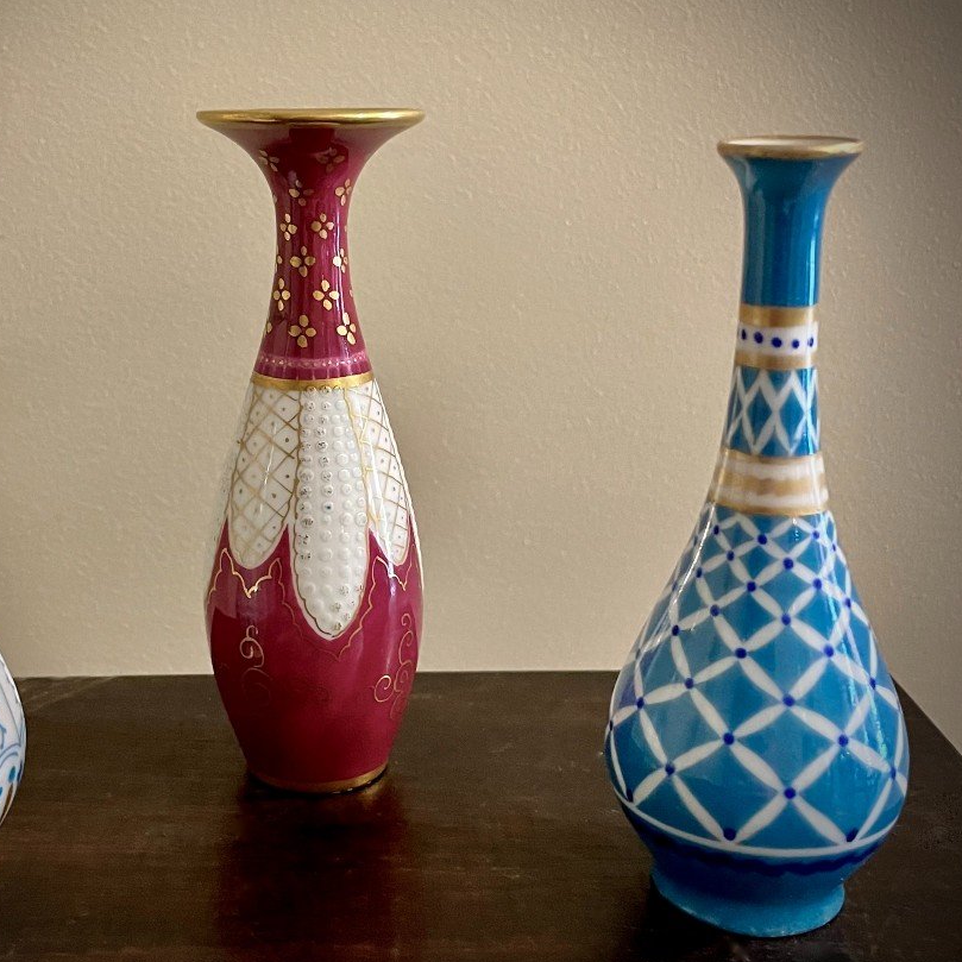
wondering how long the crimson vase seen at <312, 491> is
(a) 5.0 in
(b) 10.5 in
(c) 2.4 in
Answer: (a)
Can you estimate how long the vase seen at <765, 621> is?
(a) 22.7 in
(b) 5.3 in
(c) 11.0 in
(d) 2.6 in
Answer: (b)
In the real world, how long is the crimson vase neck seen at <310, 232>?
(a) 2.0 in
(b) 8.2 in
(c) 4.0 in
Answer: (a)
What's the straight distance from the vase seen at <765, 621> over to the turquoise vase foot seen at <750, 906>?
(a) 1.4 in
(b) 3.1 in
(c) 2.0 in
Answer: (c)
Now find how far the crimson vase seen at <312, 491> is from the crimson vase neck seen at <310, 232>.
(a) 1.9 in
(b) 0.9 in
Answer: (a)
